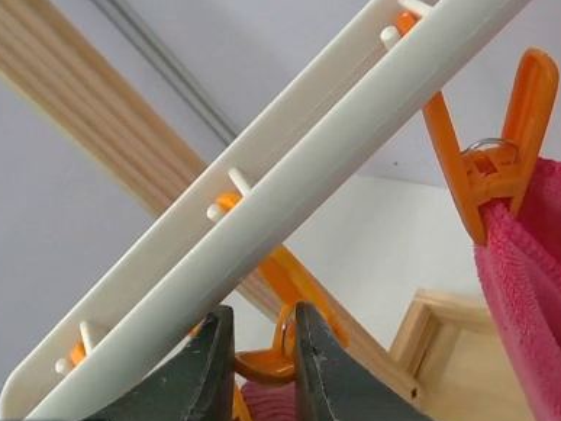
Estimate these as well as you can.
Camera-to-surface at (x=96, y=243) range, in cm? 89.8
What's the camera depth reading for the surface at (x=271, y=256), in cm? 14.4
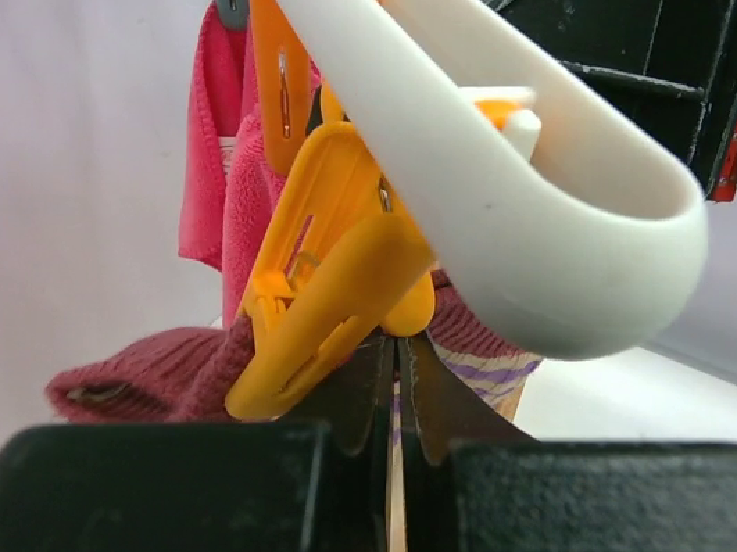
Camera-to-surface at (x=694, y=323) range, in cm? 64.3
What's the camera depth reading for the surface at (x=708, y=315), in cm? 62.8
